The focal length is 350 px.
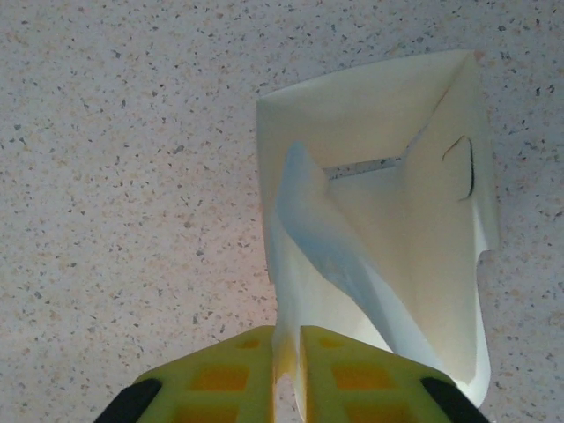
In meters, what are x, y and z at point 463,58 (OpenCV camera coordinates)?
(0.041, -0.036, 0.078)

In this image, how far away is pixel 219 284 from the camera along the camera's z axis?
18.9 centimetres

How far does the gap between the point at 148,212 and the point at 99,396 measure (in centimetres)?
10.7

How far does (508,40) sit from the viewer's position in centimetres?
18.2

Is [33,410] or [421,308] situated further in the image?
[33,410]

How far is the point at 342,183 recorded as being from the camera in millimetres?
184

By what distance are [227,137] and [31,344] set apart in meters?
0.167

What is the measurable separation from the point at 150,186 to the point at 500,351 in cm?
20.5

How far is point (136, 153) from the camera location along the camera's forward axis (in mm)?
203

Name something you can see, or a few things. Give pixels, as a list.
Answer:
- thin white coffee filter (330, 238)

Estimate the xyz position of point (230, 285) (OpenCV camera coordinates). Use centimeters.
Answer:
(-2.9, 3.8, 18.8)

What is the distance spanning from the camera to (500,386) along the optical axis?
0.167 metres

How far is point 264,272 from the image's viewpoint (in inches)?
7.39

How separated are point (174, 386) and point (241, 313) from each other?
127 mm

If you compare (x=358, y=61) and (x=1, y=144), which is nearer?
(x=358, y=61)

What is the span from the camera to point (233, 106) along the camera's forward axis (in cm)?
19.8

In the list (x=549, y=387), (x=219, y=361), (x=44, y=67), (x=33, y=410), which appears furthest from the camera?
(x=44, y=67)

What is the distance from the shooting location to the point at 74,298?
19.9 cm
